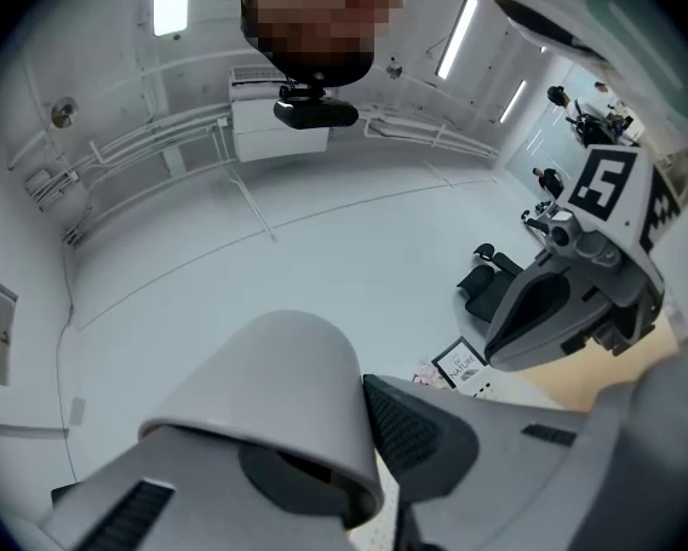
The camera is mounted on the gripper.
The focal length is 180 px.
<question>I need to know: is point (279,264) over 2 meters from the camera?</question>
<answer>no</answer>
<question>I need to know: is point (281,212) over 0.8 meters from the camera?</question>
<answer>yes</answer>
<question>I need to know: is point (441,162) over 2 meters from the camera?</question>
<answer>yes</answer>
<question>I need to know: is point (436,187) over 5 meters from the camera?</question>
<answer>no</answer>
